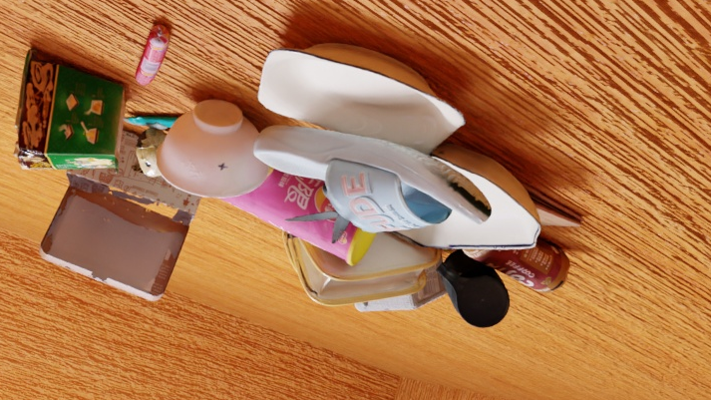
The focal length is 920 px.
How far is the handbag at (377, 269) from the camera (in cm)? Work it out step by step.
Edge pixels: (289, 259), (441, 259)
Physical span ≈ 17.8 cm
Apparent span = 441 - 289 = 152 px
Depth = focal length * physical span / apparent span = 920 * 17.8 / 152 = 107.7 cm
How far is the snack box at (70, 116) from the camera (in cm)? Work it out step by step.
Edge pixels: (34, 49), (34, 168)
Physical span ≈ 13.1 cm
Apparent span = 168 - 49 = 119 px
Depth = focal length * physical span / apparent span = 920 * 13.1 / 119 = 101.3 cm
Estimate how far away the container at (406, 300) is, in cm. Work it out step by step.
Edge pixels: (355, 308), (440, 252)
Physical span ≈ 14.1 cm
Apparent span = sqrt((440 - 355)^2 + (308 - 252)^2) = 102 px
Depth = focal length * physical span / apparent span = 920 * 14.1 / 102 = 127.2 cm
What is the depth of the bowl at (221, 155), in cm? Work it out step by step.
Edge pixels: (158, 168), (271, 169)
Physical span ≈ 11.6 cm
Apparent span = sqrt((271 - 158)^2 + (169 - 168)^2) = 113 px
Depth = focal length * physical span / apparent span = 920 * 11.6 / 113 = 94.4 cm
